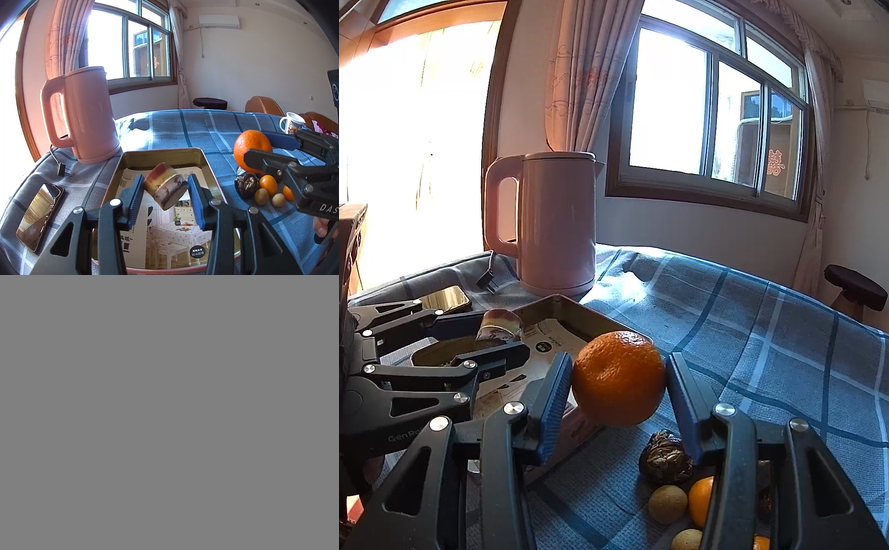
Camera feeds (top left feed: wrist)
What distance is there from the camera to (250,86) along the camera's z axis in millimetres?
1849

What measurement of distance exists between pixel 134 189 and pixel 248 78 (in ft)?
8.621

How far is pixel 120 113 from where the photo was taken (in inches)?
48.74

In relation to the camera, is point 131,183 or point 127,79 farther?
point 127,79

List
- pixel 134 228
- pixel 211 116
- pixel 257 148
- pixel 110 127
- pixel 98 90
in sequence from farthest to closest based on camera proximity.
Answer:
pixel 211 116
pixel 110 127
pixel 98 90
pixel 134 228
pixel 257 148

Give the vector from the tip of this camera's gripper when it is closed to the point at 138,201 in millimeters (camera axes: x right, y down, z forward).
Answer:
(-21, 9, -40)

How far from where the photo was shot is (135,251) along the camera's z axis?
112 mm

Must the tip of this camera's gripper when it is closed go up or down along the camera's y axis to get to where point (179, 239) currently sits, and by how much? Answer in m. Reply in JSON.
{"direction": "down", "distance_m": 0.083}

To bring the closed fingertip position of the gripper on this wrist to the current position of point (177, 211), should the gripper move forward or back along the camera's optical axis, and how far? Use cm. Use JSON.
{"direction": "forward", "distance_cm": 3.9}

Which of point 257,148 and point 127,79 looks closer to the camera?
point 257,148

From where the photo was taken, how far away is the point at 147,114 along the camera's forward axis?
425 millimetres

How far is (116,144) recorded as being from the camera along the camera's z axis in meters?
0.325

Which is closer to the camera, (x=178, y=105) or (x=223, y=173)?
(x=223, y=173)

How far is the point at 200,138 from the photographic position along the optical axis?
36.5 cm

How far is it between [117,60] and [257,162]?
1.499 metres

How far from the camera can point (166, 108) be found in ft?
6.800

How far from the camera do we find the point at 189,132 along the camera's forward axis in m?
0.383

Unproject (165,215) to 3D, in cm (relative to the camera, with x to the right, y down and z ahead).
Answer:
(-0.1, 10.0, 16.4)

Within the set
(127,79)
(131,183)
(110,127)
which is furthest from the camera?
(127,79)

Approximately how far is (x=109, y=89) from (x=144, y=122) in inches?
35.31

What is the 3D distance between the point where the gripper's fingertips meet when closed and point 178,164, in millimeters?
129

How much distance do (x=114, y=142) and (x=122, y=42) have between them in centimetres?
140.1

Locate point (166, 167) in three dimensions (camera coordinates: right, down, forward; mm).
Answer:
(0, 19, 111)

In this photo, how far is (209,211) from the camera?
0.072m

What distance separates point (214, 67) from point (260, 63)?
94.9cm

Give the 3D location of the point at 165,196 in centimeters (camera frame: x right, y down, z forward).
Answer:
(0.0, 4.1, 9.7)

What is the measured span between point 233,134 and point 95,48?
1.300 m
